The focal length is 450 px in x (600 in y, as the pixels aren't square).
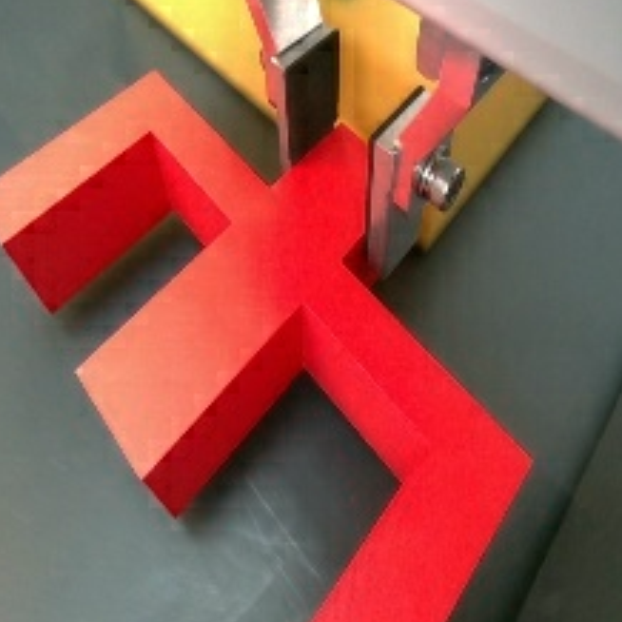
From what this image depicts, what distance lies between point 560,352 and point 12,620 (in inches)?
7.27

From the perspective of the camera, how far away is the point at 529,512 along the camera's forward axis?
0.444ft

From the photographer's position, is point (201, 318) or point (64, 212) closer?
point (201, 318)

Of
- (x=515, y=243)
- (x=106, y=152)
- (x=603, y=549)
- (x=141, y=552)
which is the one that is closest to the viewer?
(x=603, y=549)

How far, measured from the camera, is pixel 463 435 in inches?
4.53

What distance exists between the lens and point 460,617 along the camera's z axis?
0.12 metres

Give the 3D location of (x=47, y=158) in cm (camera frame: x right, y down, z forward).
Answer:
(-9.2, -4.0, 15.6)

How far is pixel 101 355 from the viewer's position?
12.6cm

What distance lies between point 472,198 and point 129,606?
0.17 m

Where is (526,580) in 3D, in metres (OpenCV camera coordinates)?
(0.063, 0.059, 0.128)

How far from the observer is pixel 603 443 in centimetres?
13.2

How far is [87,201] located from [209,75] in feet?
0.33

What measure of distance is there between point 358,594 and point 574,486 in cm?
8.2

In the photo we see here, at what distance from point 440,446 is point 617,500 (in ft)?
0.17

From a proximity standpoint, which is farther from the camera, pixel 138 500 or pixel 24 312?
pixel 24 312

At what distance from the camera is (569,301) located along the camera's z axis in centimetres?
16.7

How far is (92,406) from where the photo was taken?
15.3 centimetres

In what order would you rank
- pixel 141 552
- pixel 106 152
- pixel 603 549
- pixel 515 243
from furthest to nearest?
pixel 515 243 > pixel 106 152 > pixel 141 552 > pixel 603 549

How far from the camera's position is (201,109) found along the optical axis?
218 mm

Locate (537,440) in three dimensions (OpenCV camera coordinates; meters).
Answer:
(0.075, 0.032, 0.145)

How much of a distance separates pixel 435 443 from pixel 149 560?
0.09 metres

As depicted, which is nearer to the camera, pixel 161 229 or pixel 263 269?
pixel 263 269

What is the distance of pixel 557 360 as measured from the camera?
0.515ft
